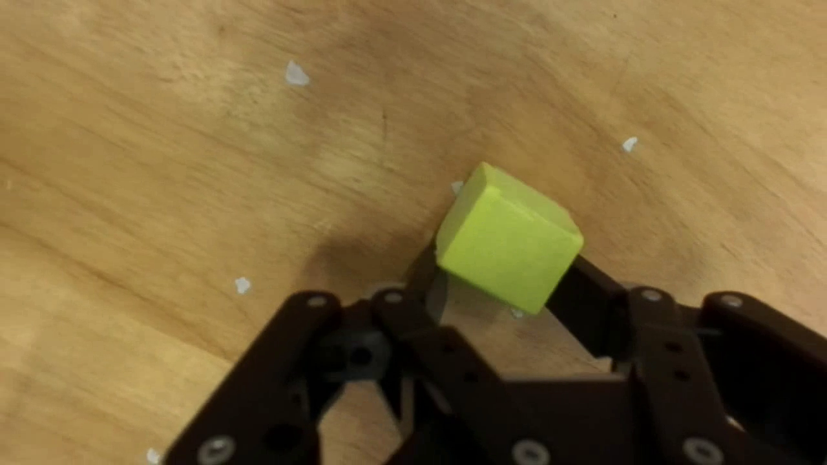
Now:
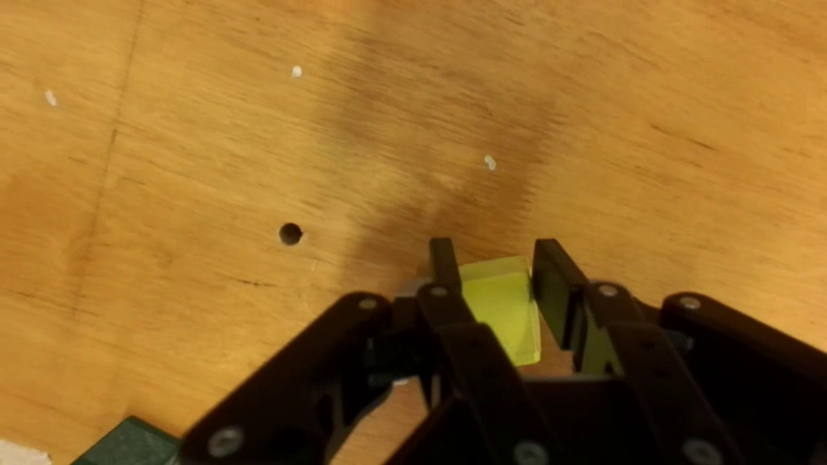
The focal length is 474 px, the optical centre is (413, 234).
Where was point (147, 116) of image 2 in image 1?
out of view
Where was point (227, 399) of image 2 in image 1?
on the gripper
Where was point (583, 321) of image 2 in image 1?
on the gripper
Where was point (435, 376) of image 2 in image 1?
on the gripper
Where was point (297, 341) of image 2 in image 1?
on the gripper
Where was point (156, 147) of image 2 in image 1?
out of view
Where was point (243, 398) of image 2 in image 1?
on the gripper
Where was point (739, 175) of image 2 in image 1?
out of view
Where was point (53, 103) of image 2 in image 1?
out of view
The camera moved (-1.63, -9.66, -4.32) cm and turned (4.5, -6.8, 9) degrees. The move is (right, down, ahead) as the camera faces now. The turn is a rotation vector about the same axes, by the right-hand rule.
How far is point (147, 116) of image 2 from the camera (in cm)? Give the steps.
Same point in image 1: out of view, so can't triangulate
Estimated depth ≈ 19.4 cm
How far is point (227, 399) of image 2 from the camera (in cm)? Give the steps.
Same point in image 1: it moves with the camera, so can't triangulate
Estimated depth ≈ 8.7 cm
